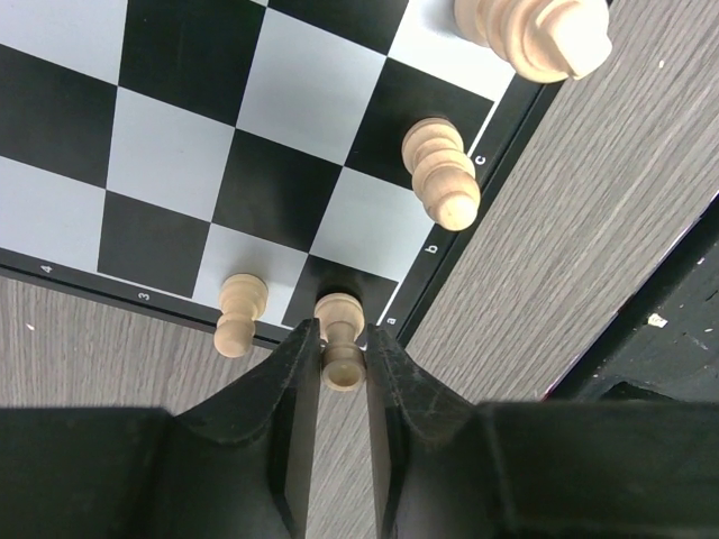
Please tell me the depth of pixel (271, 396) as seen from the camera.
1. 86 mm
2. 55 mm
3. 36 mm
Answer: 1.
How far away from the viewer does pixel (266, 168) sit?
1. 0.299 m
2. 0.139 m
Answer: 2.
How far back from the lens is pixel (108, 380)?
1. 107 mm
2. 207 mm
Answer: 2.
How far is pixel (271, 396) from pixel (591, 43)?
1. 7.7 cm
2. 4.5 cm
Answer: 1.
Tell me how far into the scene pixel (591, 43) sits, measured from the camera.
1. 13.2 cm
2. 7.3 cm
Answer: 2.
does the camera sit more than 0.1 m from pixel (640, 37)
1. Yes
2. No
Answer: 1.
